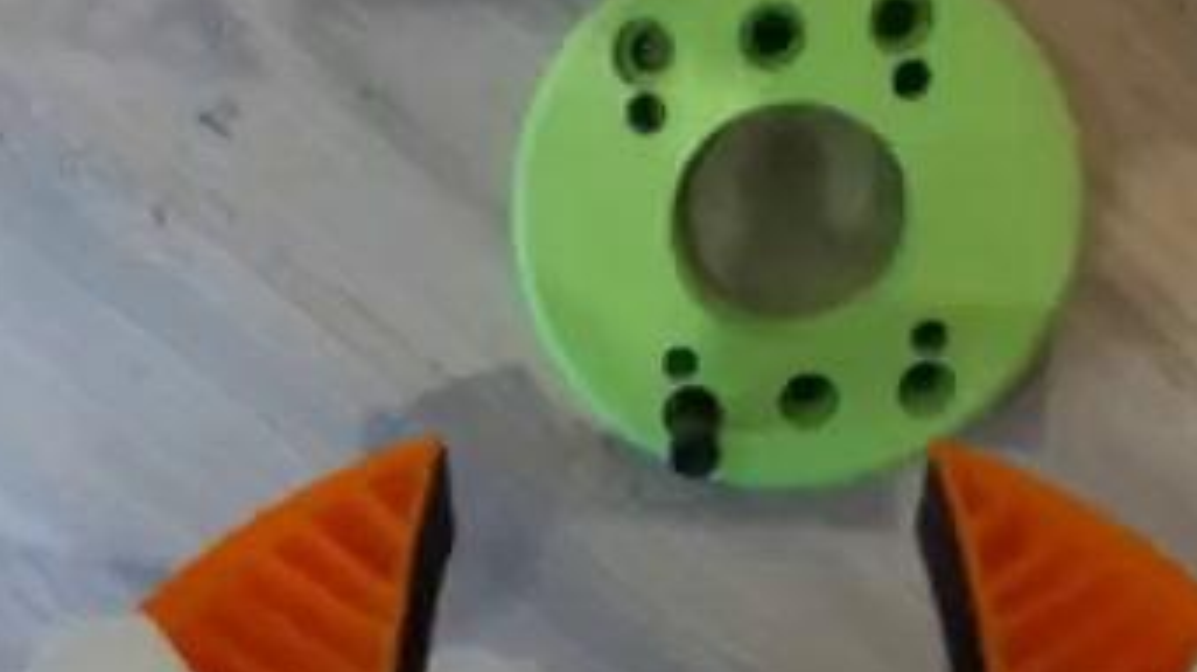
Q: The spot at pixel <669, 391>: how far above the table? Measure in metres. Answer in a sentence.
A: It's 0.018 m up.
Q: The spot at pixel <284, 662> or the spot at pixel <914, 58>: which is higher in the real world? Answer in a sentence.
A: It's the spot at pixel <284, 662>.
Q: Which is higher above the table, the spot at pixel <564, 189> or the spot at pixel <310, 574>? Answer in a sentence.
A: The spot at pixel <310, 574> is higher.
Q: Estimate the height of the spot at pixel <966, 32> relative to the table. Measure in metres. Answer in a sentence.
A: It's 0.019 m up.
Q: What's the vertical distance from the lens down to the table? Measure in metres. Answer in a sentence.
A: It's 0.223 m up.
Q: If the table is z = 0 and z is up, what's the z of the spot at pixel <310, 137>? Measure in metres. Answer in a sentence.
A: Its height is 0.000 m.
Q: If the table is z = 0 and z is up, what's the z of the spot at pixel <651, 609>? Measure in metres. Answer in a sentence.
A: Its height is 0.000 m.
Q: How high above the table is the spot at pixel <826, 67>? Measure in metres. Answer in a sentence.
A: Its height is 0.020 m.
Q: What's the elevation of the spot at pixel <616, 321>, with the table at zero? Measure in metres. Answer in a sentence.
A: It's 0.018 m up.
